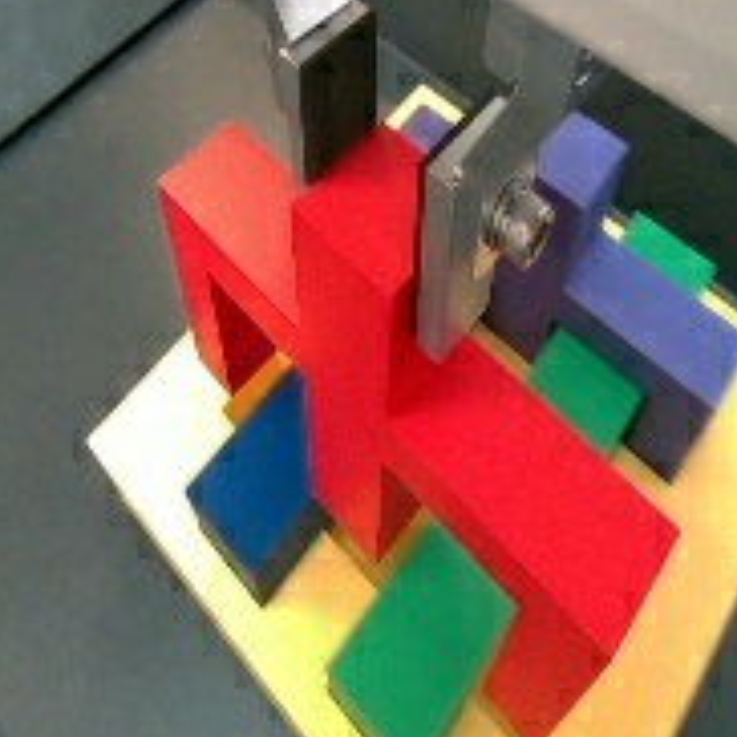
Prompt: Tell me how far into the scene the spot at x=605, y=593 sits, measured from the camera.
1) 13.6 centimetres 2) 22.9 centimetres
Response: 1)

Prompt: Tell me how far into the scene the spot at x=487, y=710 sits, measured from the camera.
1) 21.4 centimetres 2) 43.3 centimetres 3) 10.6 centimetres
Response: 1)

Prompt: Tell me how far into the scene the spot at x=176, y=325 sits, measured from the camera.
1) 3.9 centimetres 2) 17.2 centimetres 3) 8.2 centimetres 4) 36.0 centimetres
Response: 4)

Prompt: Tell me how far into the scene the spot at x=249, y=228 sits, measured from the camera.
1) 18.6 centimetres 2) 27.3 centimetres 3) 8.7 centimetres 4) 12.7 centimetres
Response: 1)

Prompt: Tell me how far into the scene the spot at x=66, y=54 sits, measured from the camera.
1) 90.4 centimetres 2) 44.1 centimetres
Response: 2)

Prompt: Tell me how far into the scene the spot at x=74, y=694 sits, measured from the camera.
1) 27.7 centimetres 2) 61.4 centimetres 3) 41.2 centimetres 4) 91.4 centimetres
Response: 1)

